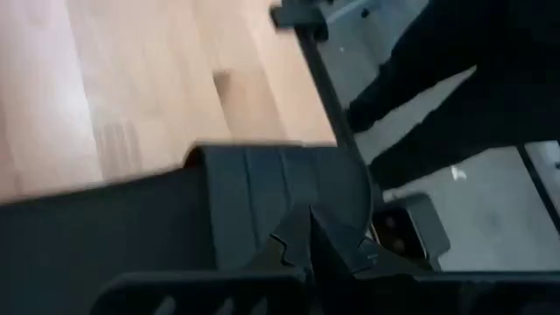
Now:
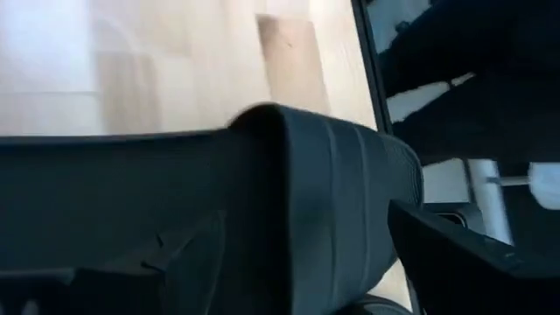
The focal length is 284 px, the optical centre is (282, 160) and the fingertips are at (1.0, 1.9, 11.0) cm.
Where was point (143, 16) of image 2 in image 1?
[125, 94]
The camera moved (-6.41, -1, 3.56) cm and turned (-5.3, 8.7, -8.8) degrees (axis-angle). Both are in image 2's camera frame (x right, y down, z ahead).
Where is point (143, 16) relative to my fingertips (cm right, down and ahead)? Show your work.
In image 1: (125, 94)
Lens distortion: small
Without the rotation = (125, 94) rotated by (5.3, -8.7, 8.8) degrees = (73, 27)
Parallax in x = 73 - 143 = -70 px
Pixels from centre = 73 - 282 = -209 px
Depth = (focal length · move right - pixels from centre · move ahead) / parallax = (284 · (-6.41) - (-209) · 3.56) / (-70) = (-1820.44 - (-744.04)) / (-70) = -1076.4 / (-70) = 15.4 cm
Right of the camera = (x - centre x) · depth / focal length = (143 - 282) · 15.4 / 284 = -7.5 cm
Down from the camera = (y - centre y) · depth / focal length = (16 - 160) · 15.4 / 284 = -7.8 cm
From the fingertips = (right, down, depth) - fingertips = (-7.5, -7.8, 15.4) - (1.0, 1.9, 11.0) = (-8.5, -9.7, 4.4) cm
Between the fingers? no
